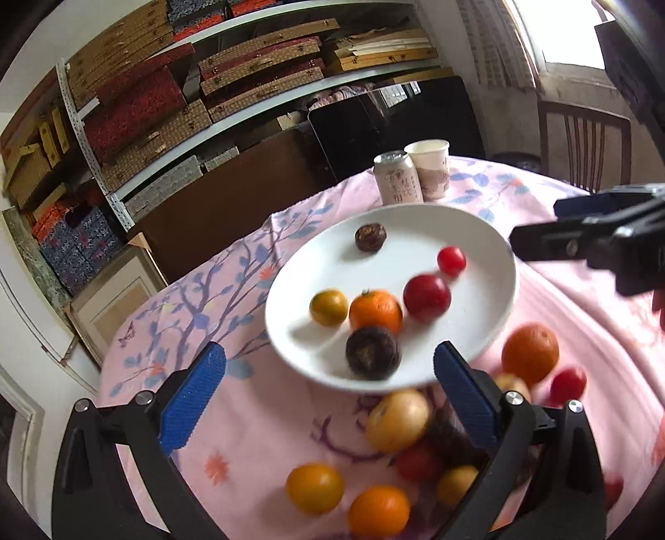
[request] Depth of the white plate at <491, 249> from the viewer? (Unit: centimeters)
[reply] Approximately 22.1 cm.
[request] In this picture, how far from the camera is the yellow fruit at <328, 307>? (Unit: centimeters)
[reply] Looks like 22.7 cm.
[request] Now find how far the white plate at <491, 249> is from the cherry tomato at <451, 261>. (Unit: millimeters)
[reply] It comes to 49 mm.
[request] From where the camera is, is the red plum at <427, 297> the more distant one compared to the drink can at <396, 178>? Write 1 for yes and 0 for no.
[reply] 0
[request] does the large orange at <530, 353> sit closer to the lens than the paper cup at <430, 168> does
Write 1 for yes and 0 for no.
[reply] 1
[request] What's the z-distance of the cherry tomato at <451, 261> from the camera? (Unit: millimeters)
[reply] It's about 225 mm away.
